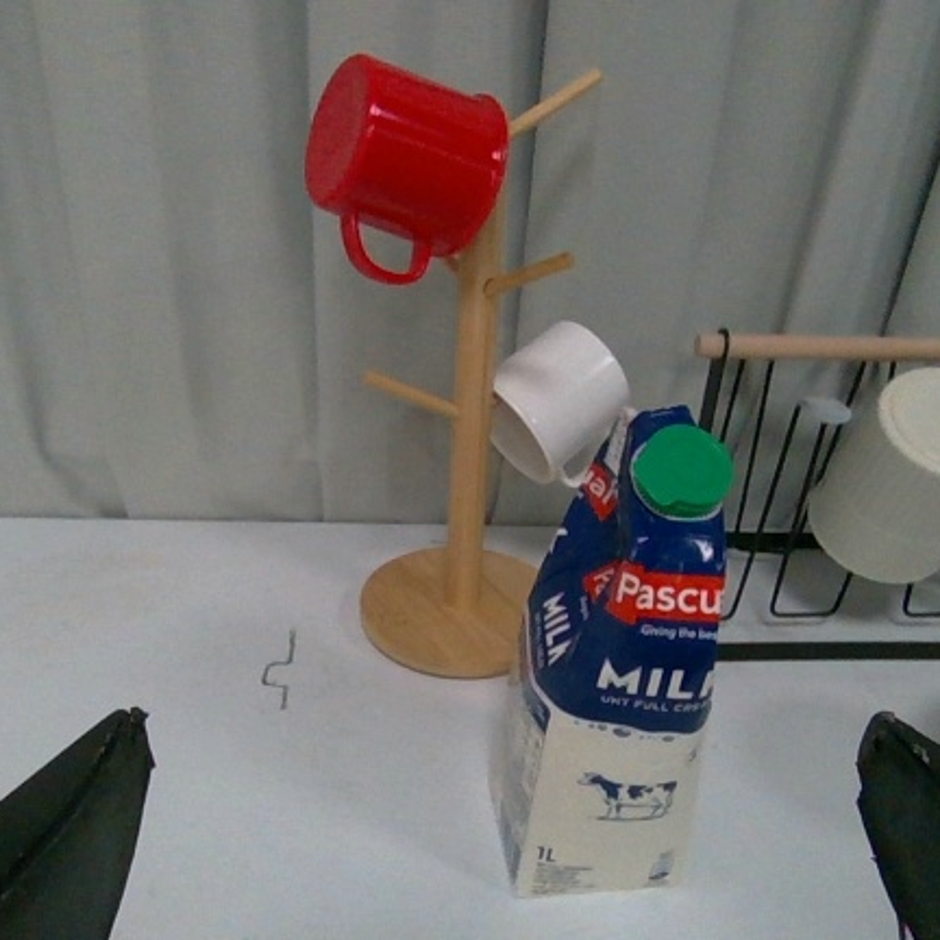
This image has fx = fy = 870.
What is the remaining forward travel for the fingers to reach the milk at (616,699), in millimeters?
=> ~153 millimeters.
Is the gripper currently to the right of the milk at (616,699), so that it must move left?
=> No.
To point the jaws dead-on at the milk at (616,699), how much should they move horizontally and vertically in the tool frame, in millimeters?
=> Right by 63 millimeters, down by 128 millimeters.
